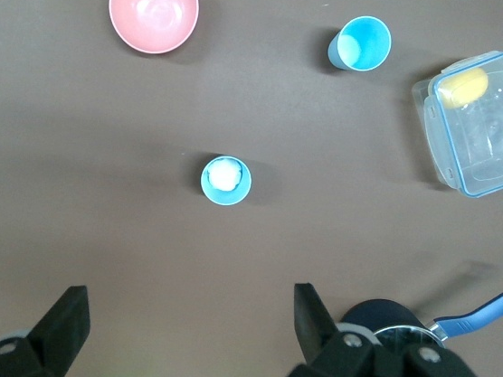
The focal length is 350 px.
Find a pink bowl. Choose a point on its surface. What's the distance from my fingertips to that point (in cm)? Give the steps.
Where the fingertips would meet: pixel (192, 288), depth ≈ 16.4 cm
Pink bowl: pixel (153, 4), depth ≈ 55.3 cm
Forward = object depth - fingertip depth = 55.3 - 16.4 = 38.9 cm
Right of the fingertips ≈ -8.8 cm
Down from the fingertips ≈ -30.8 cm
Straight-line distance = √(forward² + right² + down²) = √(38.9² + (-8.8)² + (-30.8)²) = 50.4 cm
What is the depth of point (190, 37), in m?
0.569
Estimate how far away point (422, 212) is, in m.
0.617
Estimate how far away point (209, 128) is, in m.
0.597
